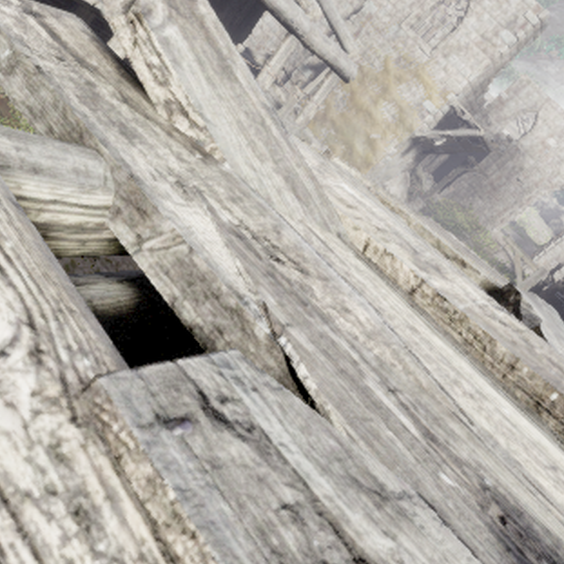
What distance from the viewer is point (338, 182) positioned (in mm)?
2592

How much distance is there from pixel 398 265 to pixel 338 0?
28094 millimetres

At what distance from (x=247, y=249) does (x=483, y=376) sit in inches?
36.2

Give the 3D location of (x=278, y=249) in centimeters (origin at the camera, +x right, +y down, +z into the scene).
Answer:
(-1, -10, 157)

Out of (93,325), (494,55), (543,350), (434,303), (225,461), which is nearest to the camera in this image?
(225,461)

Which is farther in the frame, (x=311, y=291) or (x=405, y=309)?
(x=405, y=309)

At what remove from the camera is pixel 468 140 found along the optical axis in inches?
1002

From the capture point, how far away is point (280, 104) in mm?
16367

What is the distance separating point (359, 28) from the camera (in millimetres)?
24892

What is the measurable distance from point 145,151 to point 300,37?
1328cm

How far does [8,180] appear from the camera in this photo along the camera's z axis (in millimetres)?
1174

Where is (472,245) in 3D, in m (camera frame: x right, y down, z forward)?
(12.65, -2.63, 38.75)

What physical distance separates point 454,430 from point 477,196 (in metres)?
48.0

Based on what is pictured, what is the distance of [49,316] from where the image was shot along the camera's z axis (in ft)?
2.65

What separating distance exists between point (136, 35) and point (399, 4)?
84.6ft

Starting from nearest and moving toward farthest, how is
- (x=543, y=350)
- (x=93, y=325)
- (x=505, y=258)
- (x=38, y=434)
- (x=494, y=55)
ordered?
(x=38, y=434) < (x=93, y=325) < (x=543, y=350) < (x=494, y=55) < (x=505, y=258)

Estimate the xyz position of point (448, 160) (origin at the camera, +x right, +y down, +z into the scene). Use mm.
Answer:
(13826, -10188, 46904)

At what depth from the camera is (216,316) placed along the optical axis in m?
1.29

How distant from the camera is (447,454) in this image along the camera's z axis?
126 cm

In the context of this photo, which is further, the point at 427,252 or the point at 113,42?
the point at 113,42

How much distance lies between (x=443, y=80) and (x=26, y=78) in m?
24.7

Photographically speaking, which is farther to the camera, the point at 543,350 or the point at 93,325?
the point at 543,350

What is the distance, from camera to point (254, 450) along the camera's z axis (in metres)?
0.83
